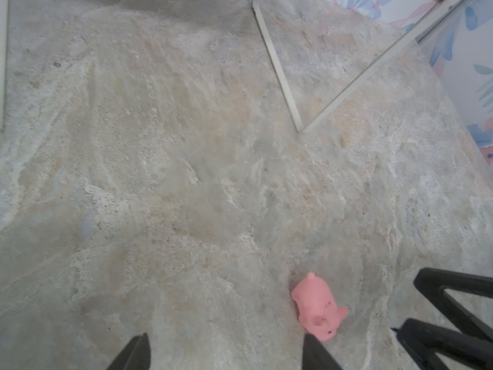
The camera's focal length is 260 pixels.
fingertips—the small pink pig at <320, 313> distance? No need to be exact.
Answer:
137mm.
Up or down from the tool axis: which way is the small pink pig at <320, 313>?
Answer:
Down.
